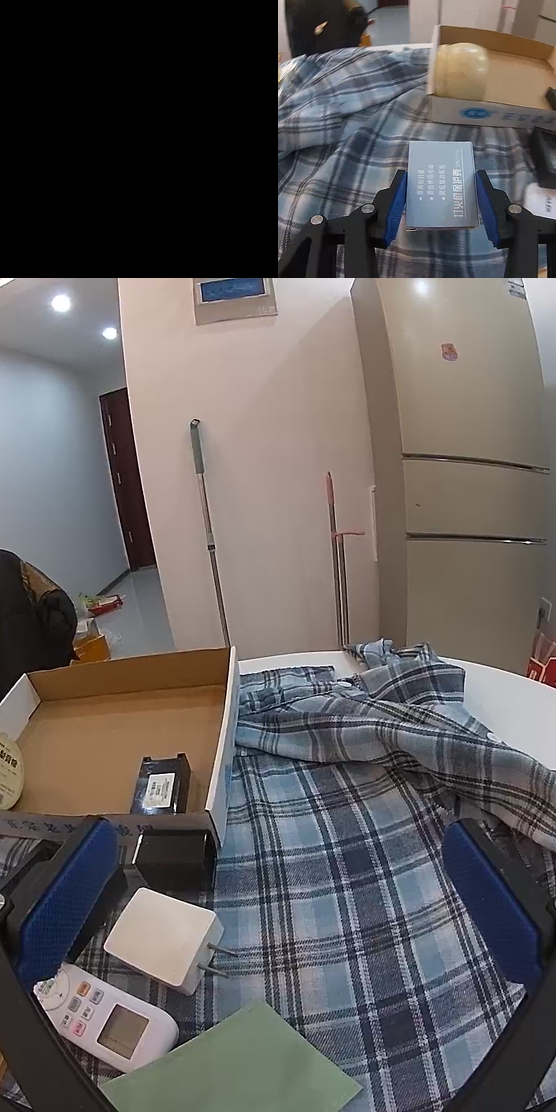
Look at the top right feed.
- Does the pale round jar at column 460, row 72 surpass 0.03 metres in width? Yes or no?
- yes
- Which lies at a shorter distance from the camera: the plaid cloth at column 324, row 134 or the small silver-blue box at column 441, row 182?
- the small silver-blue box
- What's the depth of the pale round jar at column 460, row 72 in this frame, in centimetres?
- 15.4 centimetres
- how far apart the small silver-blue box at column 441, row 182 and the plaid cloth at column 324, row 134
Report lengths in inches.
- 4.8 inches
